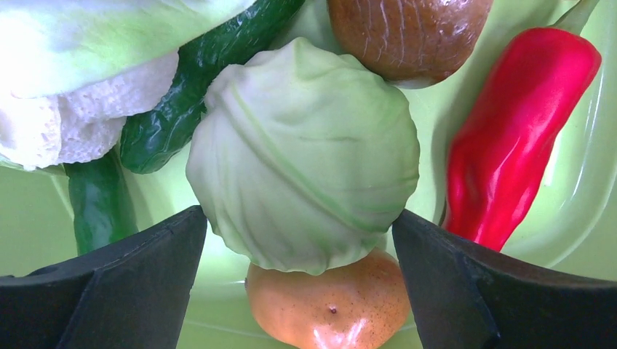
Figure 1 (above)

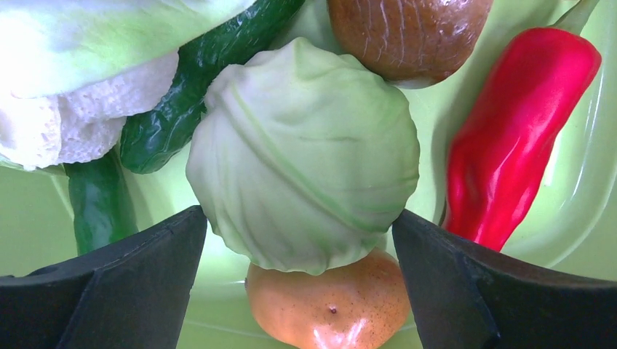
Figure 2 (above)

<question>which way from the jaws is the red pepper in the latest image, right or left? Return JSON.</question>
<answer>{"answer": "right"}</answer>
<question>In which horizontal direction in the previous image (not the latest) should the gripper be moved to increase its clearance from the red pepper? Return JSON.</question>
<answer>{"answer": "left"}</answer>
